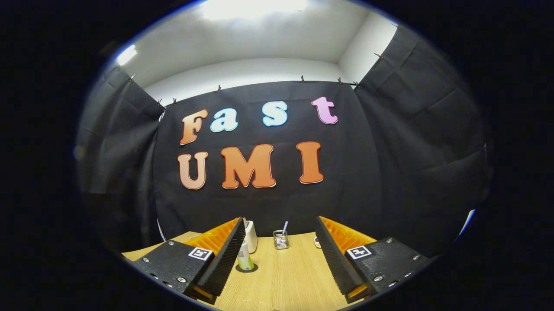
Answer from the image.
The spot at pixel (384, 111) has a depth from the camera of 0.800 m.
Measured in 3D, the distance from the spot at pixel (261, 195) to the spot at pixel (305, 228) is 0.369 m.
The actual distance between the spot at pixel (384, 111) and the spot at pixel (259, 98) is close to 1.009 m.
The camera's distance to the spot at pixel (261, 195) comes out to 0.833 m.
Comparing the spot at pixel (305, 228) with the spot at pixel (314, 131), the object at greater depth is the spot at pixel (314, 131).
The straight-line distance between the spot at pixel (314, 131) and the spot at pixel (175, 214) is 1.296 m.
